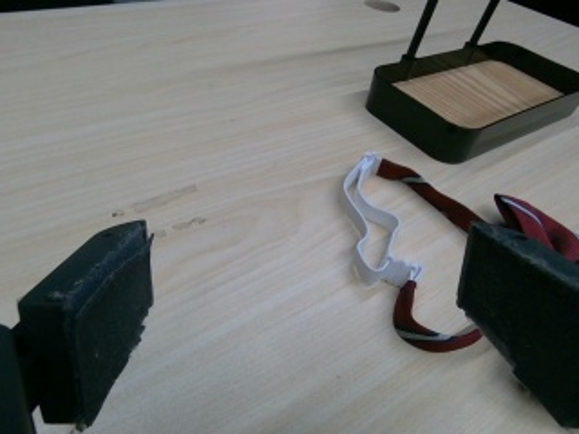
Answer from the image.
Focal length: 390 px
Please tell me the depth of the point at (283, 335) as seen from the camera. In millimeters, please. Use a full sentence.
The point at (283, 335) lies at roughly 176mm from the camera.

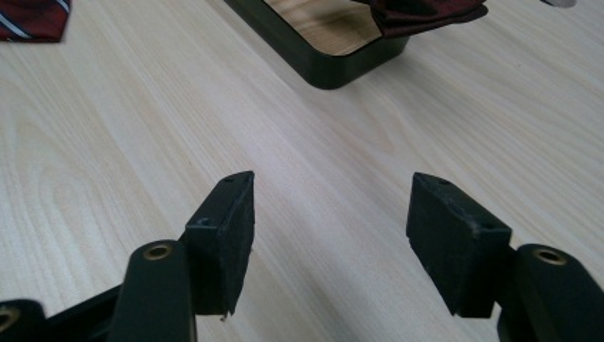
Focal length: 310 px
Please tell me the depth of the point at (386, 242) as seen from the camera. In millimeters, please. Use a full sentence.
The point at (386, 242) lies at roughly 167mm from the camera.

